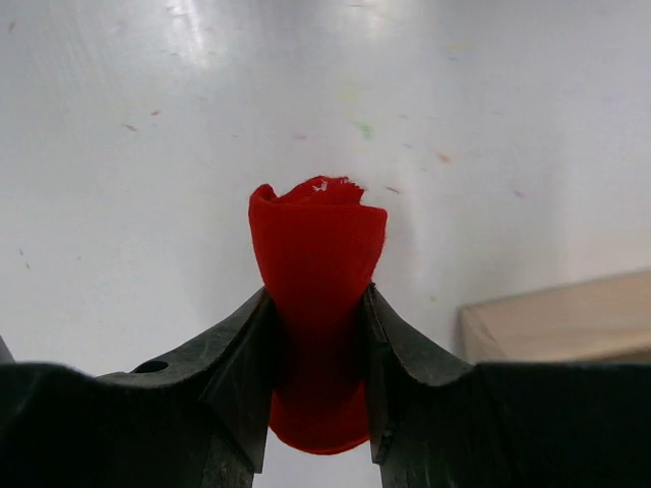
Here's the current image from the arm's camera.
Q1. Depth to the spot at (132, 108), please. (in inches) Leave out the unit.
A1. 7.0

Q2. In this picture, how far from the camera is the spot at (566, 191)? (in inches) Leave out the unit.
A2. 7.5

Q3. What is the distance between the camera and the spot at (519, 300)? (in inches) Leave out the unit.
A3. 8.2

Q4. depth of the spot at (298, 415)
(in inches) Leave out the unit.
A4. 5.1

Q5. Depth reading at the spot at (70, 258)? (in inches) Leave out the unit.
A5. 8.0

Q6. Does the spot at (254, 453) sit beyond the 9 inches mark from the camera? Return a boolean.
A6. False

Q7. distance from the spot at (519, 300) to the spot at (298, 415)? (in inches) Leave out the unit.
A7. 5.4

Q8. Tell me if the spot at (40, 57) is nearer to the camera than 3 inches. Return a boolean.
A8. False

